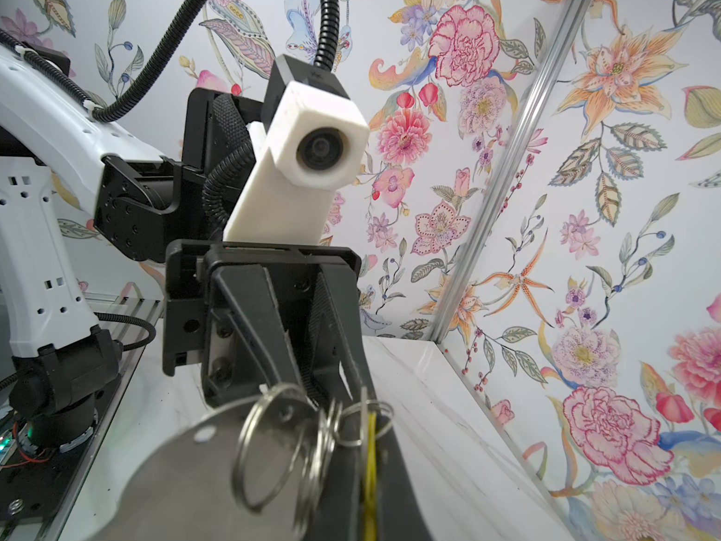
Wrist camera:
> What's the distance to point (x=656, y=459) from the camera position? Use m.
0.490 m
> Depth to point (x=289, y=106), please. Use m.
0.115 m
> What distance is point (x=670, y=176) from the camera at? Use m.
0.505 m
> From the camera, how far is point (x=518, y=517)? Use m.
0.531 m
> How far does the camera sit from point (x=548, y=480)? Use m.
0.632 m
